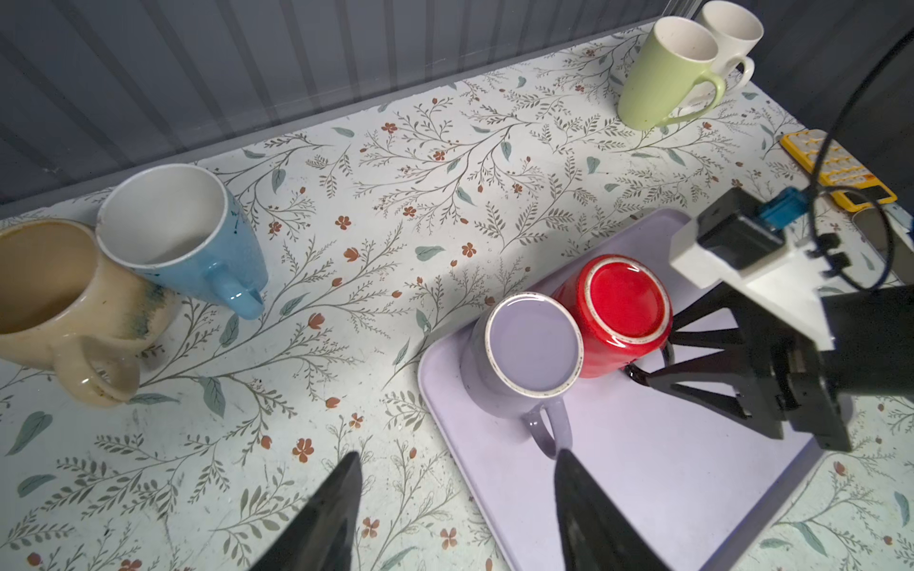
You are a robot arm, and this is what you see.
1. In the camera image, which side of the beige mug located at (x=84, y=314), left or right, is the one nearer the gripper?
right
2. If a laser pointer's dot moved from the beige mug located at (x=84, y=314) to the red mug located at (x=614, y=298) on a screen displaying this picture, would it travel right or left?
right
